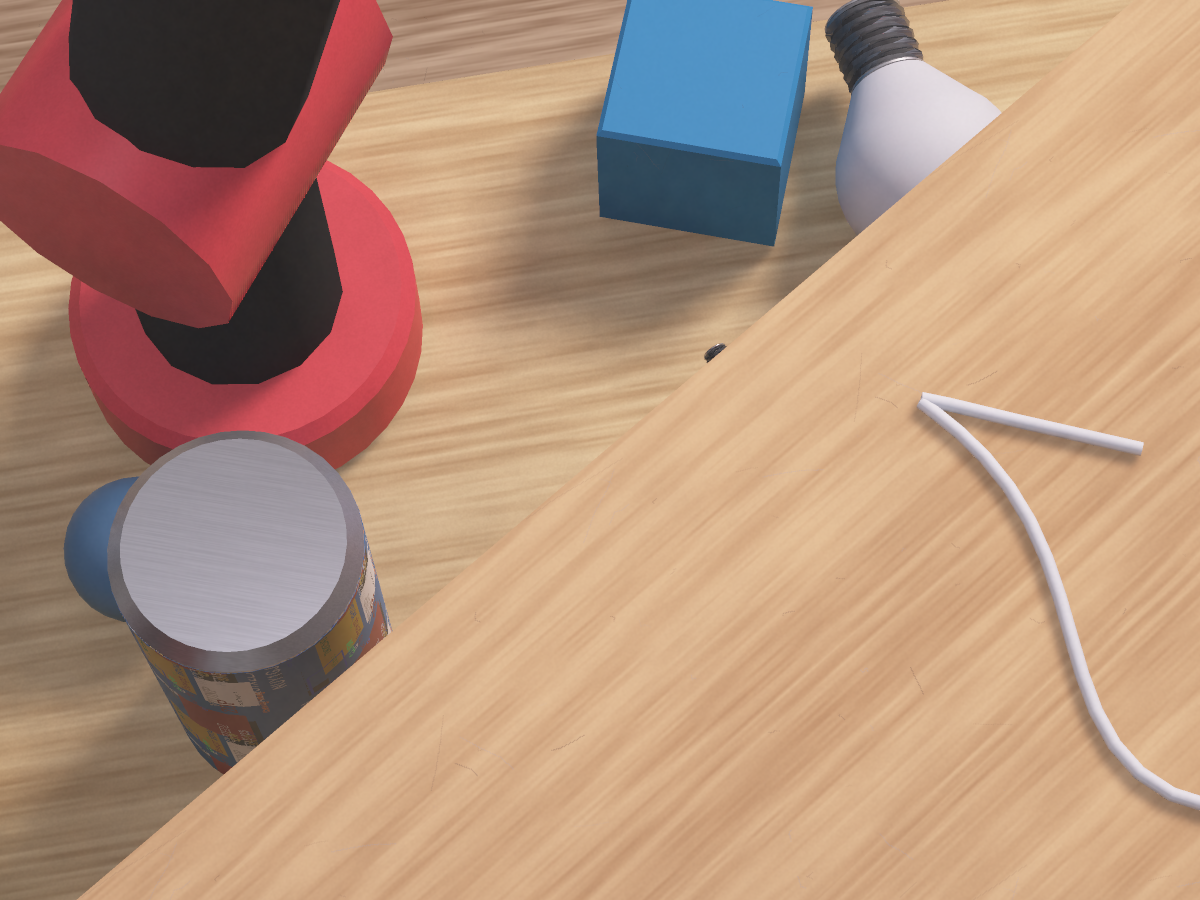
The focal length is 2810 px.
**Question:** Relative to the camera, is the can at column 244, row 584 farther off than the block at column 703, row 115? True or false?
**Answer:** False.

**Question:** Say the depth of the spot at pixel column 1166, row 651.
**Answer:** 62.2 cm.

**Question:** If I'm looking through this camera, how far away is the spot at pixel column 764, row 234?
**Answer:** 87.2 cm.

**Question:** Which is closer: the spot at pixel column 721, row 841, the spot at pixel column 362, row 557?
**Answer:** The spot at pixel column 721, row 841.

